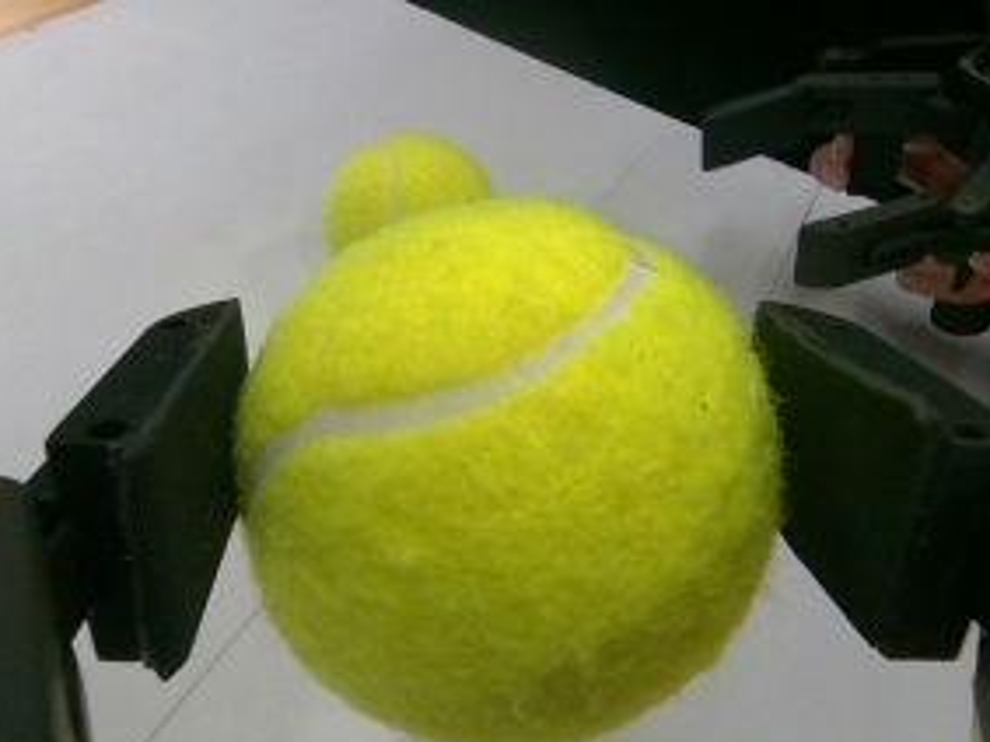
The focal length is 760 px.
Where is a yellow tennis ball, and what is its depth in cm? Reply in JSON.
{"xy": [512, 467], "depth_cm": 7.4}
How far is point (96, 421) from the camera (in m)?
0.075
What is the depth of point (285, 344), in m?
0.090
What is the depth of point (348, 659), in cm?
8.5
